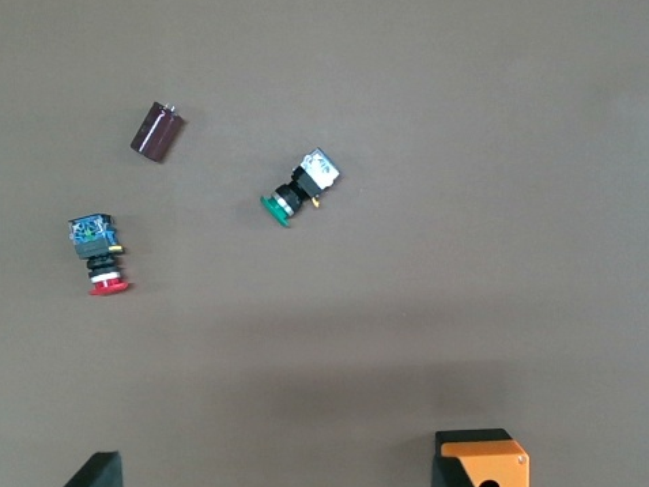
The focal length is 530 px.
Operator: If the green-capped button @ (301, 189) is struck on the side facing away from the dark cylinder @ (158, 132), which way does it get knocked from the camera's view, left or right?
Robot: Left
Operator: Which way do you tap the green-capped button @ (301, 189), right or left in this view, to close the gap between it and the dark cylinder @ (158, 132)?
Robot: Left
